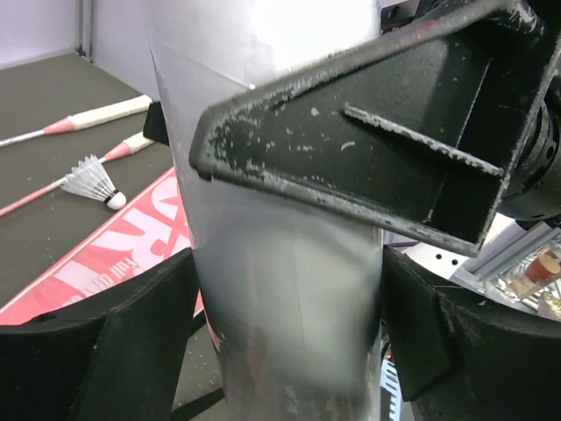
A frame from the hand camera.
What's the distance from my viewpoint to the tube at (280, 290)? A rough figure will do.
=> About 4 inches.
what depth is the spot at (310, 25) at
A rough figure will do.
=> About 3 inches from the camera.
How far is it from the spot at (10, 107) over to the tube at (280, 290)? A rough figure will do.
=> Around 26 inches, point to point.
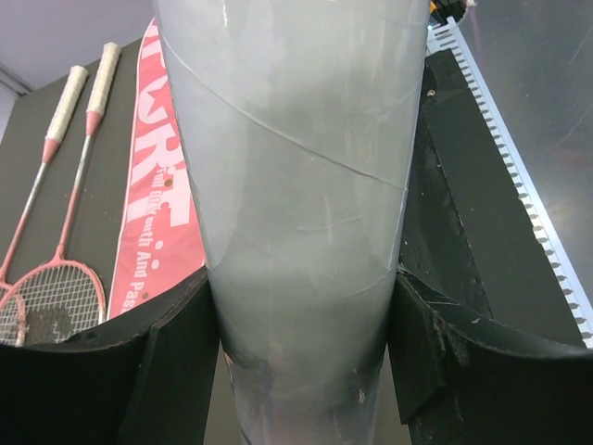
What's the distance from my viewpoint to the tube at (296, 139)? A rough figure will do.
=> About 3 inches.
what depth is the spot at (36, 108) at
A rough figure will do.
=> About 28 inches from the camera.
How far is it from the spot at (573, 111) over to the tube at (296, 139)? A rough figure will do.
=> Around 15 inches, point to point.
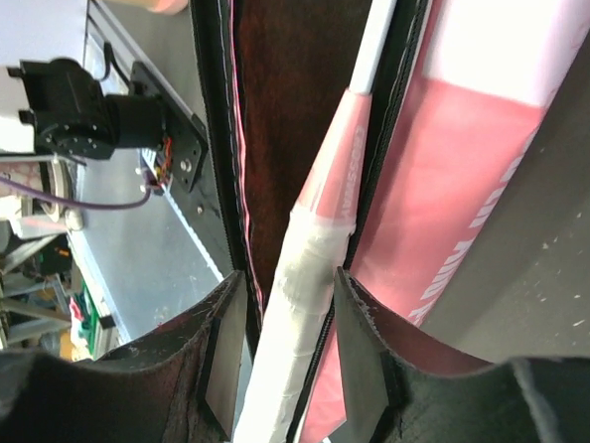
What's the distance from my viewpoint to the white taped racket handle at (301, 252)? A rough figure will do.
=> About 6 inches.
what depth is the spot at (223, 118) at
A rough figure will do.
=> About 6 inches from the camera.
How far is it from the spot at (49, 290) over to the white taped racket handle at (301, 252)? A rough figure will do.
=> Around 164 inches, point to point.
